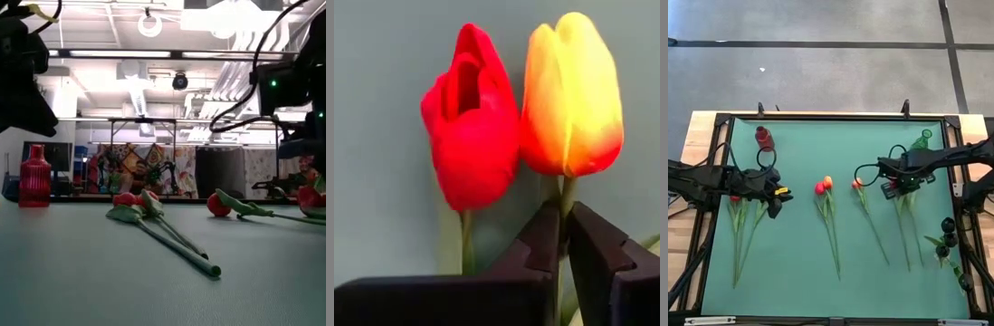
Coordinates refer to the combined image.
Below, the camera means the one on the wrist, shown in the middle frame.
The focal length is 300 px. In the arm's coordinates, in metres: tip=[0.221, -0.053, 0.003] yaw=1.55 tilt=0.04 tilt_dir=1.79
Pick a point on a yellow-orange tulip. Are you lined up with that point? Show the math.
Yellow-orange tulip: pixel (572, 95)
Going straight down, the gripper lands at: (566, 199)
Offset right in the picture ≈ -0.003 m
Offset up in the picture ≈ 0.046 m
Picture right, in the arm's axes = (cos(yaw), sin(yaw)) = (cos(1.55), sin(1.55)) = (0.021, 1.000)
Picture up, in the arm's axes = (-sin(yaw), cos(yaw)) = (-1.000, 0.021)
Move = offset right * picture right + offset up * picture up = -0.003 * (0.021, 1.000) + 0.046 * (-1.000, 0.021) = (-0.046, -0.002) m
Target = tip + move = (0.221, -0.053) + (-0.046, -0.002) = (0.175, -0.055) m
Distance to move = sqrt((-0.046)^2 + (-0.002)^2) = 0.046 m
Lined up (within 0.02 m)? 0.046 >= 0.02, so no
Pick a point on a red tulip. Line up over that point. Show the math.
Red tulip: pixel (472, 118)
Going straight down, the gripper lands at: (566, 199)
Offset right in the picture ≈ -0.030 m
Offset up in the picture ≈ 0.039 m
Picture right, in the arm's axes = (cos(yaw), sin(yaw)) = (cos(1.55), sin(1.55)) = (0.021, 1.000)
Picture up, in the arm's axes = (-sin(yaw), cos(yaw)) = (-1.000, 0.021)
Move = offset right * picture right + offset up * picture up = -0.030 * (0.021, 1.000) + 0.039 * (-1.000, 0.021) = (-0.040, -0.029) m
Target = tip + move = (0.221, -0.053) + (-0.040, -0.029) = (0.181, -0.082) m
Distance to move = sqrt((-0.040)^2 + (-0.029)^2) = 0.049 m
Lined up before the move (within 0.02 m)? 0.049 >= 0.02, so no
